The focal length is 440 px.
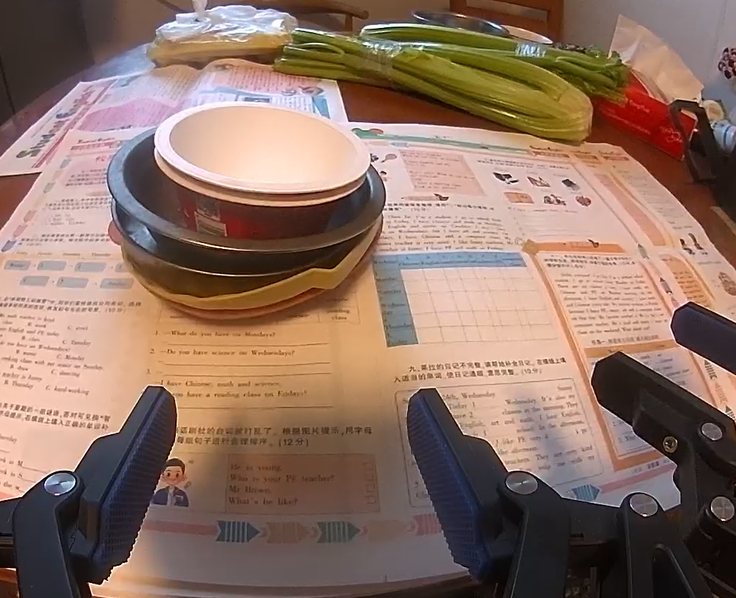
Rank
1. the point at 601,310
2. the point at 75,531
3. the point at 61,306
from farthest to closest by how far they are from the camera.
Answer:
the point at 601,310
the point at 61,306
the point at 75,531

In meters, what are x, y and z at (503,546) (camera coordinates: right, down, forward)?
(0.026, 0.044, 0.068)

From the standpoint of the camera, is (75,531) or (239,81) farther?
(239,81)

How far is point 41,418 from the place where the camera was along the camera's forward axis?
17.2cm

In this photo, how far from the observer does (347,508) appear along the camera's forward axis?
0.171m

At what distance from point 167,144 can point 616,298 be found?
299mm

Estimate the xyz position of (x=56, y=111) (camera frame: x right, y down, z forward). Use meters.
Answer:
(-0.383, -0.237, 0.417)

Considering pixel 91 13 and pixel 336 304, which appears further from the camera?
pixel 91 13

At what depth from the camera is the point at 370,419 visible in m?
0.201

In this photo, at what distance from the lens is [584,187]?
1.266 ft

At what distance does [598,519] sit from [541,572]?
24 mm

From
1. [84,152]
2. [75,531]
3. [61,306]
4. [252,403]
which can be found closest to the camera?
[75,531]

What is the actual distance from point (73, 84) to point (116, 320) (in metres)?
0.508

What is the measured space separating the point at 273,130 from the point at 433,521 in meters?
0.223

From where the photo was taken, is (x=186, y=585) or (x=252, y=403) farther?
(x=252, y=403)

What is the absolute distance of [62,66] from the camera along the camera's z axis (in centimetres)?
88.3

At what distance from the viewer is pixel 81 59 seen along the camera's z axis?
39.33 inches

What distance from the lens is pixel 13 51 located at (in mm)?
620

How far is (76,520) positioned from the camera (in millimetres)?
59

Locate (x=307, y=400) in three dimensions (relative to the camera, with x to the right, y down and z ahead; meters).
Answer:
(-0.028, 0.048, 0.205)

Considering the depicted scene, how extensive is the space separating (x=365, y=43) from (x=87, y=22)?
3.858ft

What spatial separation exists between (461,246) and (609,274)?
0.121 metres

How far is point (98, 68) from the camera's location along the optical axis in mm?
532
